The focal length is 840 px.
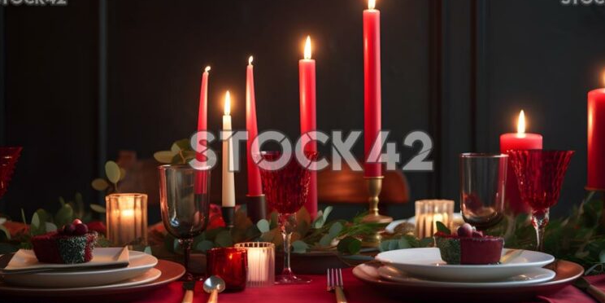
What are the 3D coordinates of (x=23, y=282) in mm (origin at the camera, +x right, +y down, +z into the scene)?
(-366, 171, 1112)

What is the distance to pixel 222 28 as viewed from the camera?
12.1ft

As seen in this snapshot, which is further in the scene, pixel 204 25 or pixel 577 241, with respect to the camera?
pixel 204 25

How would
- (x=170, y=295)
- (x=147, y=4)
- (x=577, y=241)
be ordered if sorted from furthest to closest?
(x=147, y=4) → (x=577, y=241) → (x=170, y=295)

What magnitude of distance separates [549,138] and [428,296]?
2.89 meters

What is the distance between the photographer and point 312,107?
1.48 meters

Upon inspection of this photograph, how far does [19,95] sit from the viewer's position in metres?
3.69

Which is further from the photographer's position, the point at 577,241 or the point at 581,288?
the point at 577,241

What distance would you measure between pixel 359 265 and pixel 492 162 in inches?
10.1

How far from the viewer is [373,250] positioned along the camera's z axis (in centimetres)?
143

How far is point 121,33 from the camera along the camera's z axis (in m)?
3.68

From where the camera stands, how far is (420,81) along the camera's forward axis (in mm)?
3745

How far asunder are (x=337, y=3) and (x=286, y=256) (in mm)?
2533

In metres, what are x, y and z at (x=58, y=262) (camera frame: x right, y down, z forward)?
(-0.33, 0.15, 1.16)

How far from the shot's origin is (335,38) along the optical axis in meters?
3.71

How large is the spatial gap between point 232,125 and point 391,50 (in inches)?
30.7

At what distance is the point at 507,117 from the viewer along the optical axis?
3.80 metres

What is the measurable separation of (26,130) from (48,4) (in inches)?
21.9

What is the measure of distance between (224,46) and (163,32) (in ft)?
0.88

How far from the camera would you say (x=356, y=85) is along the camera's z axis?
3.72m

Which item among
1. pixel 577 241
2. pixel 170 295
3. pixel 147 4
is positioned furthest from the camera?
pixel 147 4

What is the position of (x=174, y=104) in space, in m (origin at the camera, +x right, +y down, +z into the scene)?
(-0.56, -0.20, 3.68)

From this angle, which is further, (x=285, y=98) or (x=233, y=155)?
(x=285, y=98)
